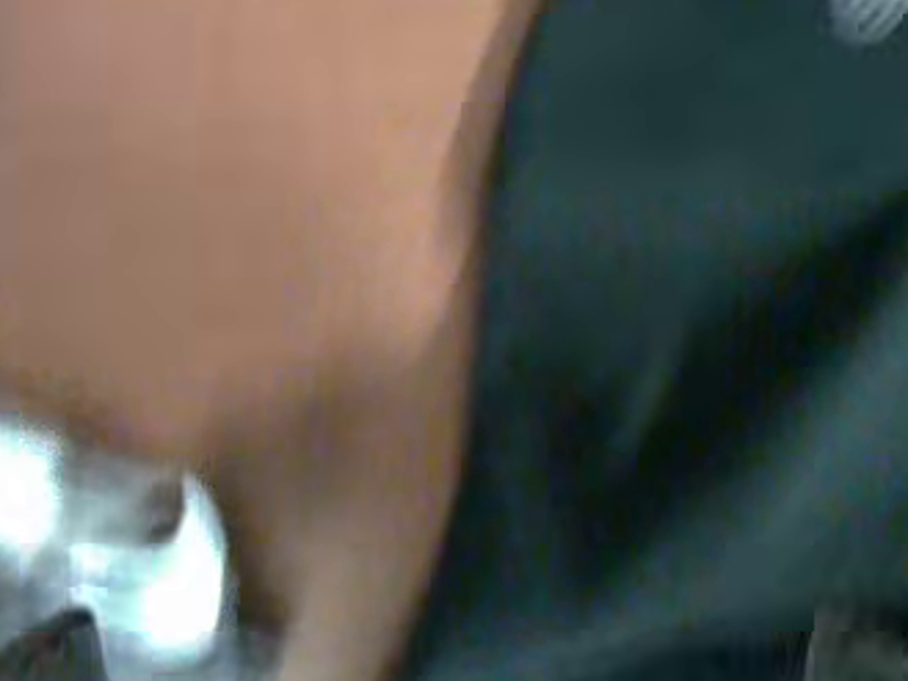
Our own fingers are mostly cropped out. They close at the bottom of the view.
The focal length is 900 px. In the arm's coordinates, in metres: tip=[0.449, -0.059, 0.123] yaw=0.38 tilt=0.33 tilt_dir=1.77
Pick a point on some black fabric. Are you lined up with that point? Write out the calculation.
Black fabric: at (876, 362)
Spot straight below the gripper: (427, 398)
Offset right in the picture ≈ 0.117 m
Offset up in the picture ≈ 0.009 m
Picture right, in the arm's axes = (cos(yaw), sin(yaw)) = (cos(0.38), sin(0.38)) = (0.929, 0.371)
Picture up, in the arm's axes = (-sin(yaw), cos(yaw)) = (-0.371, 0.929)
Move = offset right × picture right + offset up × picture up = 0.117 × (0.929, 0.371) + 0.009 × (-0.371, 0.929) = (0.105, 0.052) m
Target = tip + move = (0.449, -0.059) + (0.105, 0.052) = (0.554, -0.007) m
Distance to move = √(0.105² + 0.052²) = 0.117 m
Lined up (within 0.02 m)? 0.117 ≥ 0.02, so no
